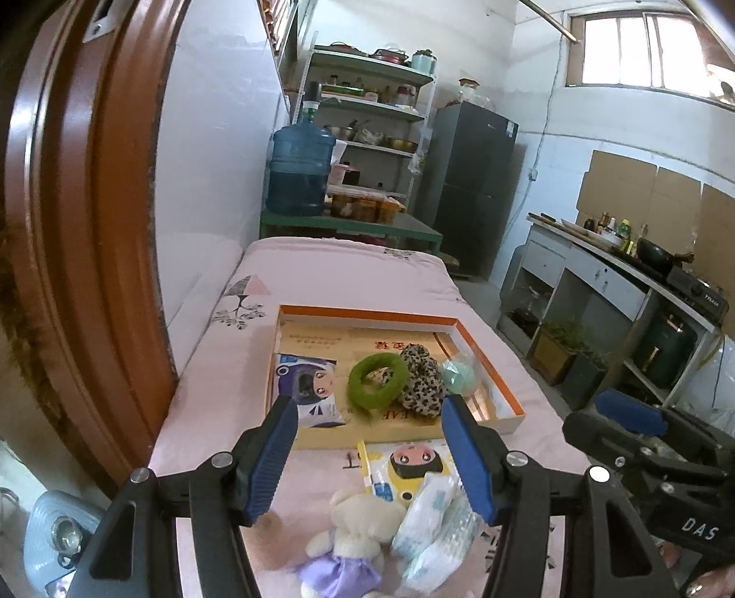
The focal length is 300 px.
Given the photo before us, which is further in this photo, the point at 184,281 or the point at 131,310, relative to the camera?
the point at 184,281

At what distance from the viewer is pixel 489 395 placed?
373mm

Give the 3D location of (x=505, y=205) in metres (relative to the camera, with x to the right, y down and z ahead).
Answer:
(1.205, -0.844, 2.336)

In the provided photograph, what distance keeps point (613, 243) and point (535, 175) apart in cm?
133.0

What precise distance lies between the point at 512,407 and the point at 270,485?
0.344 meters

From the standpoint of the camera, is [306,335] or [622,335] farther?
[622,335]

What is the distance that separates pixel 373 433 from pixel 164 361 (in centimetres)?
23.8

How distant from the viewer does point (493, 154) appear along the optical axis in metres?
2.070

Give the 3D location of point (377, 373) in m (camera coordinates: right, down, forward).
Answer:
(0.013, 0.096, 0.375)

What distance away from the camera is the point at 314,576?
0.447 feet

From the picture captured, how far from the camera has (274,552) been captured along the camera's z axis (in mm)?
145

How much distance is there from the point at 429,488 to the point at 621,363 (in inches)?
52.50

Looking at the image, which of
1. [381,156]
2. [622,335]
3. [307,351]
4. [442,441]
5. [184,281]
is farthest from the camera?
[381,156]

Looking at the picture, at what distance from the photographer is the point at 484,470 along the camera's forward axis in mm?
68

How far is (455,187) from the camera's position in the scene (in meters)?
2.163

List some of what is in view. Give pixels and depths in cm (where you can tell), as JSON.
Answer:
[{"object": "orange-edged box", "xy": [492, 372], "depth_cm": 38.5}, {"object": "green ring", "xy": [378, 380]}, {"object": "spotted scrunchie", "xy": [421, 385], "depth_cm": 32.9}, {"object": "teddy", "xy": [356, 533], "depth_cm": 16.5}, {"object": "purple packet", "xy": [307, 389], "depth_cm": 30.1}]

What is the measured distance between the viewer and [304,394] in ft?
0.971

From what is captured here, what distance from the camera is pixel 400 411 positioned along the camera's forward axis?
327 millimetres
